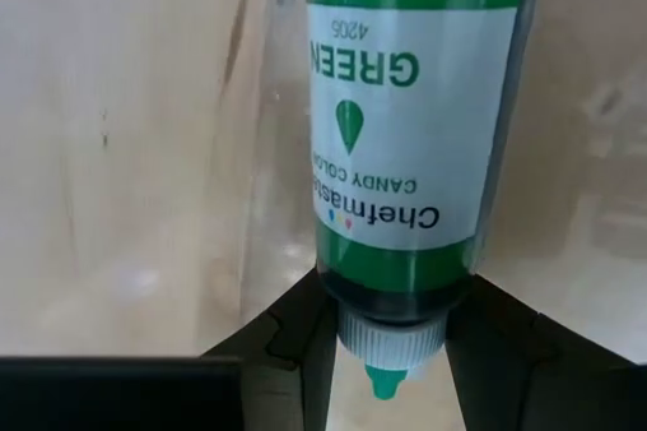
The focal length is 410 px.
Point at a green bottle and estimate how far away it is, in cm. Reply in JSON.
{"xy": [413, 55], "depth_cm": 5.6}
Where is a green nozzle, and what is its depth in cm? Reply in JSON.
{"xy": [387, 379], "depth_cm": 9.2}
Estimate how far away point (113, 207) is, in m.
0.129
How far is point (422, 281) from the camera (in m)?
0.075
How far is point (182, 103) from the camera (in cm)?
11.0
